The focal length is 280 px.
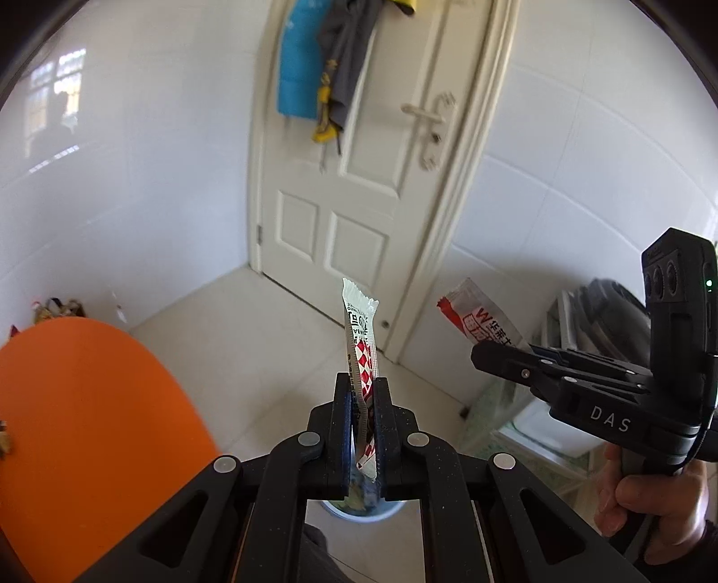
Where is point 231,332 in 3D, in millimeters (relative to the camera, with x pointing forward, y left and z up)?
(1098, 528, -92)

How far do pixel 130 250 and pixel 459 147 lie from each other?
4.048ft

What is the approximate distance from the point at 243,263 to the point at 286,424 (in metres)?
0.936

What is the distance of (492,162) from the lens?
67.7cm

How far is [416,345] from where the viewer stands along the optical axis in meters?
1.124

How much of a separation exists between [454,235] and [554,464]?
2.800ft

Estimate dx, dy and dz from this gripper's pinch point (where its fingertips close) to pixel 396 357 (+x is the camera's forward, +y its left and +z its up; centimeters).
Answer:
(109.6, -16.2, -17.2)

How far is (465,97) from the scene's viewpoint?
0.614m

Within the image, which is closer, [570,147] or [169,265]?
[570,147]

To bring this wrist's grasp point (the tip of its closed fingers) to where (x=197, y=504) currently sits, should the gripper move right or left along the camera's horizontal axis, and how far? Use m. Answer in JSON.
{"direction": "left", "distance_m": 0.040}

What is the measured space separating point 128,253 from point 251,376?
71.4 cm

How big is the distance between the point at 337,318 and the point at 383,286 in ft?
0.995

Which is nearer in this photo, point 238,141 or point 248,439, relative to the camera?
point 248,439

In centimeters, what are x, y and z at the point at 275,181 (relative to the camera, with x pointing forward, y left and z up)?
(116.5, 38.2, 58.8)

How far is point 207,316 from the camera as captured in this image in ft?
3.689

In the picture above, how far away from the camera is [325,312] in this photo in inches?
52.04

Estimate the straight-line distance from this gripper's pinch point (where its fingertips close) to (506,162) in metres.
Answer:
0.810

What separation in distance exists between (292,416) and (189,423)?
29.39 inches

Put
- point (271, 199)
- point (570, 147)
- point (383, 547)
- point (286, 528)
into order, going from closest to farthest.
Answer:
point (286, 528) < point (570, 147) < point (383, 547) < point (271, 199)

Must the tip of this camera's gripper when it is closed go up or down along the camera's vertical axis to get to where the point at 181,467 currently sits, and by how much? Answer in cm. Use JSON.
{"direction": "down", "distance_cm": 9.8}

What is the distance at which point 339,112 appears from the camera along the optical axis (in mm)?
728

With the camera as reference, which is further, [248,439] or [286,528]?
[248,439]

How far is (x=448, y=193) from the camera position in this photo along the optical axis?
787 millimetres

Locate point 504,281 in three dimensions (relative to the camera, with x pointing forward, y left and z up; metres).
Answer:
(0.828, -0.464, 0.091)

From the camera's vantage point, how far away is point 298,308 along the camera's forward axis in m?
1.289

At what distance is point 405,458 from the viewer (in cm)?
7.3

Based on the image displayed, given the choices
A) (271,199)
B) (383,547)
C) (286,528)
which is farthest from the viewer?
(271,199)
